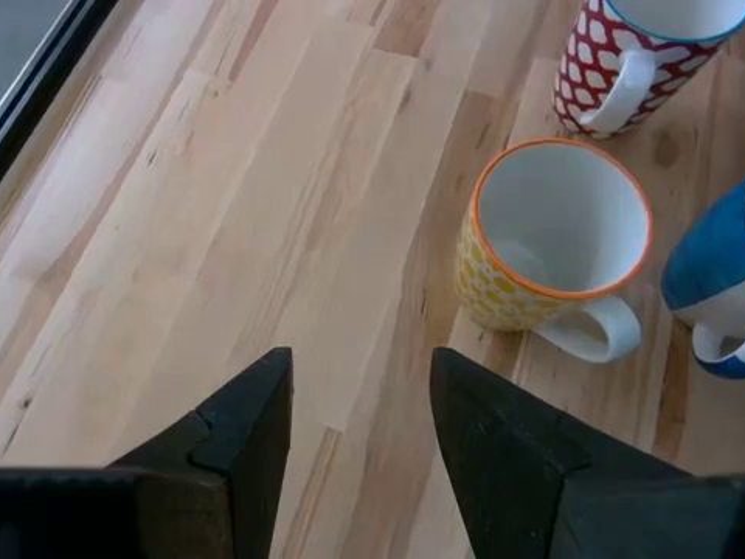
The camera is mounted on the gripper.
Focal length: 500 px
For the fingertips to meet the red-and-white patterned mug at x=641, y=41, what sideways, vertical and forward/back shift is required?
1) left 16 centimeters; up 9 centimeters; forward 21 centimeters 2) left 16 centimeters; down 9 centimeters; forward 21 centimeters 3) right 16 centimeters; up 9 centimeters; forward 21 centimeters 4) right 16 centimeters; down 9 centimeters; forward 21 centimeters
3) right 16 centimeters; up 9 centimeters; forward 21 centimeters
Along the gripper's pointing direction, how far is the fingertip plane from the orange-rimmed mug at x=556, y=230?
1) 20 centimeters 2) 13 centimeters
1) 20 centimeters
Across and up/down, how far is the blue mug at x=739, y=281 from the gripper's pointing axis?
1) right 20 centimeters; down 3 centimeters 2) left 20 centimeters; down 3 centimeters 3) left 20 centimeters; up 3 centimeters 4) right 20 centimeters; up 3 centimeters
1) right 20 centimeters; down 3 centimeters
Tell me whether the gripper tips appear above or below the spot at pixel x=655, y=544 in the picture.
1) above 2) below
1) above
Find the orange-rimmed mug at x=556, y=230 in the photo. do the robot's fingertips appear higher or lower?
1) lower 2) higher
1) lower
